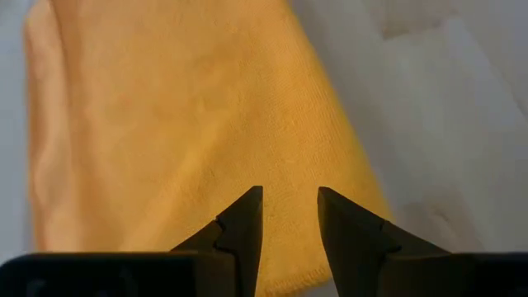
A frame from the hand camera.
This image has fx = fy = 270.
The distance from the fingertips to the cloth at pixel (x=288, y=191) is 3.5 cm.
